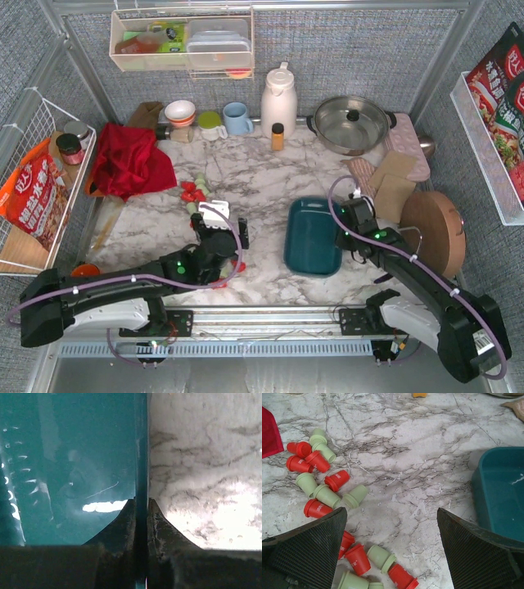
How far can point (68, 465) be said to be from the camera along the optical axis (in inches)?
7.94

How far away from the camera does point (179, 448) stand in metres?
0.176

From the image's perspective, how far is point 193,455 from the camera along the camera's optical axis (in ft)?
0.572

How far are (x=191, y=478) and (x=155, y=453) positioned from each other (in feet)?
0.119

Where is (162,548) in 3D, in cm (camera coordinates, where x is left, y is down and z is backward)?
(-1.0, 1.8, -7.1)

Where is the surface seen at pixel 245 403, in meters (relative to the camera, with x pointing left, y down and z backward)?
(-0.083, -0.064, -0.153)

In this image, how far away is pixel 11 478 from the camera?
0.226m

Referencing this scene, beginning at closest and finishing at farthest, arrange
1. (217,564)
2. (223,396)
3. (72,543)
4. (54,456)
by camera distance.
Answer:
(217,564)
(223,396)
(54,456)
(72,543)

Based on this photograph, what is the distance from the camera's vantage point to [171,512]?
0.194 meters

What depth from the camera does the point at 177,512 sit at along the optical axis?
0.193 meters

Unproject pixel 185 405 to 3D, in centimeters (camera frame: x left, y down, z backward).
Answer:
(-4.1, -6.5, -16.4)

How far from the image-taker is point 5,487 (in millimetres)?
230

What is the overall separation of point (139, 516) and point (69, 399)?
4.91 inches

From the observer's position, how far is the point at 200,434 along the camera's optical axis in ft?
0.551

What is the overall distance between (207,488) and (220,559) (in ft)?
0.511

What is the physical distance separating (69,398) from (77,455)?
47mm

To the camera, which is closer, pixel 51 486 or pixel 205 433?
pixel 205 433

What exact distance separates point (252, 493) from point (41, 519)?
19.7cm

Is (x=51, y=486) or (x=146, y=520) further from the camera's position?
(x=51, y=486)

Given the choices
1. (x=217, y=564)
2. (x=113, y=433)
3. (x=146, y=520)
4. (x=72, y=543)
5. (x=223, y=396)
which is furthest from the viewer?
(x=72, y=543)

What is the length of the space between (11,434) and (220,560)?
223 mm

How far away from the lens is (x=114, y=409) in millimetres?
173

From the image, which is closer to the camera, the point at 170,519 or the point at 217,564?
the point at 217,564
